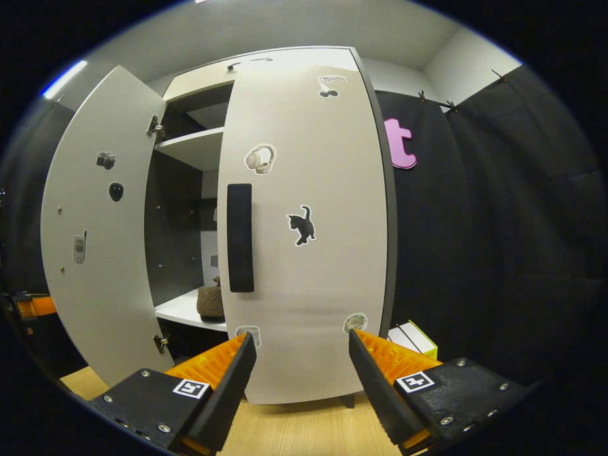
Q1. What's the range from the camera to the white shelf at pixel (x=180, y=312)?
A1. Around 390 mm.

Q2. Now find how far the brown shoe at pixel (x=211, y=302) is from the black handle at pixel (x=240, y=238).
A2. I'd say 198 mm.

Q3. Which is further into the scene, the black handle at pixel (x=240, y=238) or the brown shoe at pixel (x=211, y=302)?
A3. The brown shoe is the more distant one.

